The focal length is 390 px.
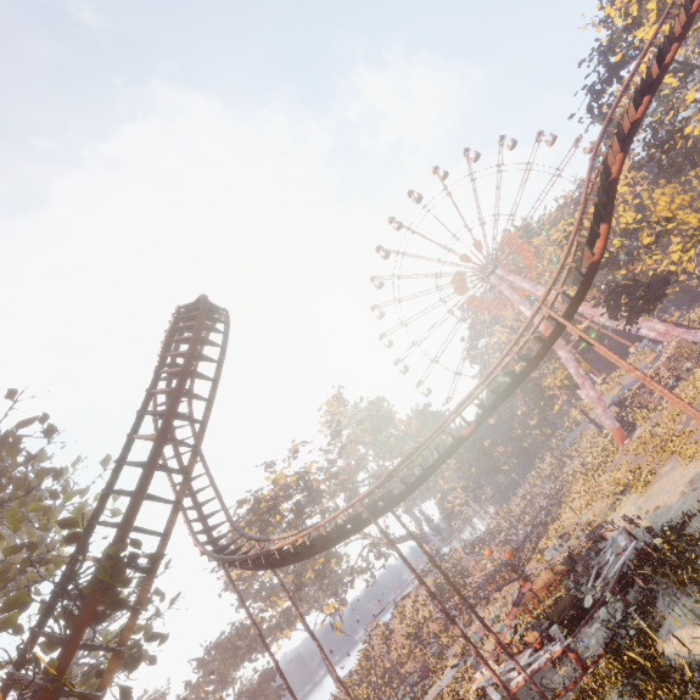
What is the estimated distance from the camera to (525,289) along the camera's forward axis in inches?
2213

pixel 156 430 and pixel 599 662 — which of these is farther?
pixel 156 430

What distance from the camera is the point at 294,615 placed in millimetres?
61031

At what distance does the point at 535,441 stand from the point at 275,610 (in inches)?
2174

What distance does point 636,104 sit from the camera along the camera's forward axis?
17799 mm

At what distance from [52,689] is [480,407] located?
14.7 metres

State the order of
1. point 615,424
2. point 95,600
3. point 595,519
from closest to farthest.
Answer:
point 95,600 < point 595,519 < point 615,424

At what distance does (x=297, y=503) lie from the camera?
4543 centimetres

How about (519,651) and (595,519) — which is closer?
(519,651)

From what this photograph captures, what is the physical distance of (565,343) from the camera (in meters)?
51.7

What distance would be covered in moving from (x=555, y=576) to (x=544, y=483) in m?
46.9

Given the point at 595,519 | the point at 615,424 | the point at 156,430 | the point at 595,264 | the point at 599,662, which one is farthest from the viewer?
the point at 615,424

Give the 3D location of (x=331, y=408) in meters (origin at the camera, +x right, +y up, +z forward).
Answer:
(-3.18, -10.37, 69.97)

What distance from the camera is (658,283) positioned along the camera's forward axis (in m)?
34.6

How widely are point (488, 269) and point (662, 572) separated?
1917 inches

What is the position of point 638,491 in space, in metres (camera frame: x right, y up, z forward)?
(20.07, -9.78, 27.04)

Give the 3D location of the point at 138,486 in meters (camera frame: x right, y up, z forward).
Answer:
(-6.22, -4.00, 11.63)

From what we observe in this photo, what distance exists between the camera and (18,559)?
14.3m

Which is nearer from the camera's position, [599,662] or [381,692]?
[599,662]

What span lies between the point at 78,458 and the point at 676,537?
2515 cm

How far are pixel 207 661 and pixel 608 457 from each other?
6596 centimetres

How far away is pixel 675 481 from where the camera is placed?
2297 cm

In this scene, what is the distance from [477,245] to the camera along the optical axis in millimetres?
62279
